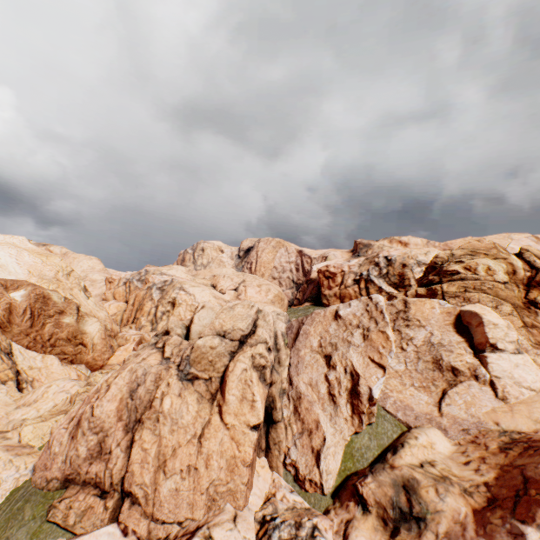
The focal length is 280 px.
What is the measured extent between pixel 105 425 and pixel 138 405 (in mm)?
1493

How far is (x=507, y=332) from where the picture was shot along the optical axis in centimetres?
1264

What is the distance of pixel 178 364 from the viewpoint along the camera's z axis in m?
14.5

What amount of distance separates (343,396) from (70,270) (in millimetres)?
48145

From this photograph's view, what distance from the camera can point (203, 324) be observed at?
1727 cm

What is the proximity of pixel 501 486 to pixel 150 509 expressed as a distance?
12.0 meters

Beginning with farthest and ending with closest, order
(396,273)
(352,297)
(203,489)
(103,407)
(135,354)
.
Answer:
(352,297), (396,273), (135,354), (103,407), (203,489)

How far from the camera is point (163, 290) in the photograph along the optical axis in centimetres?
6295

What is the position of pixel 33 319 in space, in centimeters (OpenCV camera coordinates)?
(-2728, 580, 3175)

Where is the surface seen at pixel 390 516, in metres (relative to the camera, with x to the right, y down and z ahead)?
(3.86, 7.88, 8.87)

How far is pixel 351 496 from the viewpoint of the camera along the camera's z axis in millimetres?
9864

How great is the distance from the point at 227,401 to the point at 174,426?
2.66 meters

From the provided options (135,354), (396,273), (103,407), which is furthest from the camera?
(396,273)

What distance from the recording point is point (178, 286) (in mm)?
60755

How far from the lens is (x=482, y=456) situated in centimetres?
949

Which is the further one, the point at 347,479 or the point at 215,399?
the point at 215,399

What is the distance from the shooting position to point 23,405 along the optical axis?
22.5 metres

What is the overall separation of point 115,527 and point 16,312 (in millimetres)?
31244

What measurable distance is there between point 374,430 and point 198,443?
24.5 feet

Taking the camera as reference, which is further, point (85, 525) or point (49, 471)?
point (49, 471)

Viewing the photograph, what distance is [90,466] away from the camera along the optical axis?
12.2 metres

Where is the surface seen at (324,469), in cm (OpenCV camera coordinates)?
(214, 780, 1083)

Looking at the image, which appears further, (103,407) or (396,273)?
(396,273)
